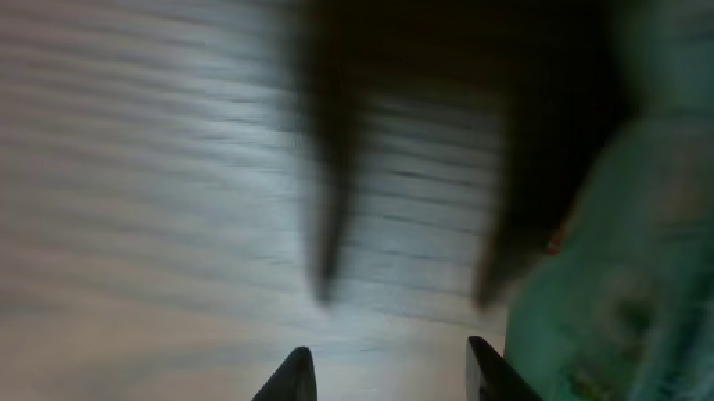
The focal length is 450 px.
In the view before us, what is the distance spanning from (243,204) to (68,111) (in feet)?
0.105

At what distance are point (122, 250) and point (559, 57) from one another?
0.295 feet

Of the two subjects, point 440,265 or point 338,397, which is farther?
point 338,397

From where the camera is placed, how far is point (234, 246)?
93 millimetres

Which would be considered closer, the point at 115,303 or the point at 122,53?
the point at 122,53

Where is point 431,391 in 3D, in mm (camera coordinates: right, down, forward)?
(20, 52, 119)

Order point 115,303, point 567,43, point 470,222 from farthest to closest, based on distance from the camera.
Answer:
point 115,303, point 470,222, point 567,43

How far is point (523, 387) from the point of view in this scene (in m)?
0.069

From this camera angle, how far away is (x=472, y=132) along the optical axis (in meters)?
0.074

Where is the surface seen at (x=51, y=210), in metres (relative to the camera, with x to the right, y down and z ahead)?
(-0.060, 0.002, 0.090)

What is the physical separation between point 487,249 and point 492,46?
40 mm

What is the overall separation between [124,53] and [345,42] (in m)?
0.034

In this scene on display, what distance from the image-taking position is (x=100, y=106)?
7.7 centimetres

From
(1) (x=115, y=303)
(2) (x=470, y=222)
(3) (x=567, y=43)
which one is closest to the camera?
(3) (x=567, y=43)

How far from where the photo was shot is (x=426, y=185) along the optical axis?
0.266 ft

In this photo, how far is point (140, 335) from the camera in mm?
112

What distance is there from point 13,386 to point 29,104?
0.319ft

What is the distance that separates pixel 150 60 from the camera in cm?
7.1

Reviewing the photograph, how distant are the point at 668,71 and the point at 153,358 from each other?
5.03 inches

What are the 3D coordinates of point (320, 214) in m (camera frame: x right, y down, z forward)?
(-0.007, 0.003, 0.087)

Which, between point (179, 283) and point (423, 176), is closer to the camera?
point (423, 176)

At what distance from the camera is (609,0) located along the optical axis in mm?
61

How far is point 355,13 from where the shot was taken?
65 mm
